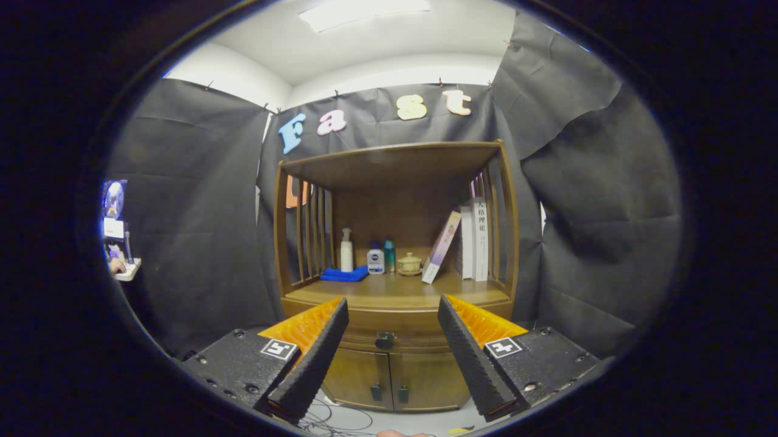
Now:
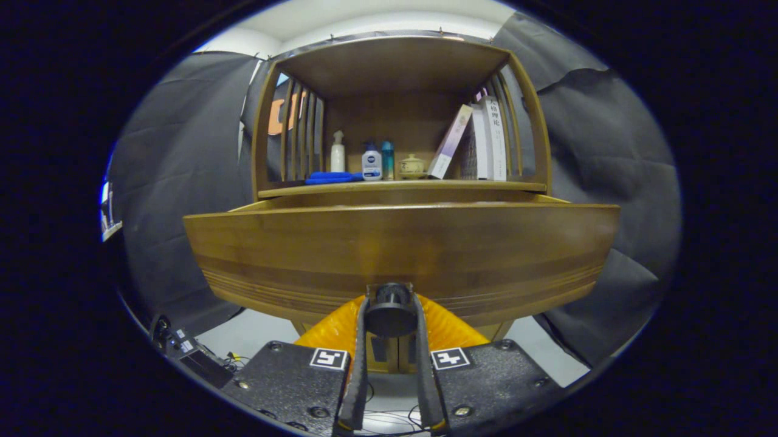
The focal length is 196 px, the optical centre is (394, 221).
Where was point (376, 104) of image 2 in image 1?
[378, 198]
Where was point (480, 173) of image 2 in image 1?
[465, 275]
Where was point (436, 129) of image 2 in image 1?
[431, 223]
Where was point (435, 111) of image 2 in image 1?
[431, 203]
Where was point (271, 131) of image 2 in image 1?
[287, 204]
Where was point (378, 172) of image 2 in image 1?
[381, 268]
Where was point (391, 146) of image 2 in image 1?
[392, 244]
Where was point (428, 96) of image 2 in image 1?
[425, 189]
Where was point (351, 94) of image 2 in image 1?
[355, 188]
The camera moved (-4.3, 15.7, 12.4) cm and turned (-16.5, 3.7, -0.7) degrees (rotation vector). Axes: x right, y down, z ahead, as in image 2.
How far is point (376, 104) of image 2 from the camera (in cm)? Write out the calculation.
In image 1: (378, 198)
Lens distortion: too large to triangulate
Estimated depth ≈ 55.0 cm
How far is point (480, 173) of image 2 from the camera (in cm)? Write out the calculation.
In image 1: (465, 275)
Lens distortion: too large to triangulate
Estimated depth ≈ 43.6 cm
